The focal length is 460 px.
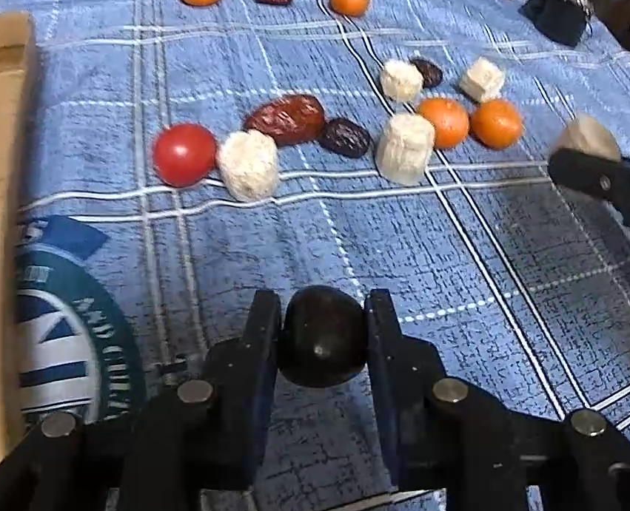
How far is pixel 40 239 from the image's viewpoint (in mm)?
175

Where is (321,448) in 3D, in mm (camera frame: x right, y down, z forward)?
(2, 70, 154)

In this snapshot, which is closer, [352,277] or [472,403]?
[472,403]

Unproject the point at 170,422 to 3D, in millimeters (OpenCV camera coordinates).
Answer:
(-25, 31, 75)

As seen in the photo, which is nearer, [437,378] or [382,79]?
[437,378]

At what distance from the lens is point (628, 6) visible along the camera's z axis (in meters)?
2.219

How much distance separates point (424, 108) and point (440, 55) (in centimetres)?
11.4

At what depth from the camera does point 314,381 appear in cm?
11.8

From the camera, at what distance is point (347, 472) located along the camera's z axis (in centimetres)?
15.0

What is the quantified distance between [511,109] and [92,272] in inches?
9.96

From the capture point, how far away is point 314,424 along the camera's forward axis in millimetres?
159

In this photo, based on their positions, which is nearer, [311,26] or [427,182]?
[427,182]

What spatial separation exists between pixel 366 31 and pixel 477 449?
0.336 m

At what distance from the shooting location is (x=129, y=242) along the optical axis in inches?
7.35

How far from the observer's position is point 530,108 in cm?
31.1

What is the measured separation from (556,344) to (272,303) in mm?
150

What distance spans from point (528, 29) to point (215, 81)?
14.22 inches

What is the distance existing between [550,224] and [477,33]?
228 millimetres

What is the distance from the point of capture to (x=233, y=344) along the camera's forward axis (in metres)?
0.101

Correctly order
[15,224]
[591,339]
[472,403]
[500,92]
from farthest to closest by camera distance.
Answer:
[500,92], [591,339], [15,224], [472,403]

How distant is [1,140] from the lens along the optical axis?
0.658ft

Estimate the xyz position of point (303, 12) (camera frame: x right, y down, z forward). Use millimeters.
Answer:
(-10, -194, 329)

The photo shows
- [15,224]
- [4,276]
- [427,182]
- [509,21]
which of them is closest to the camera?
[4,276]
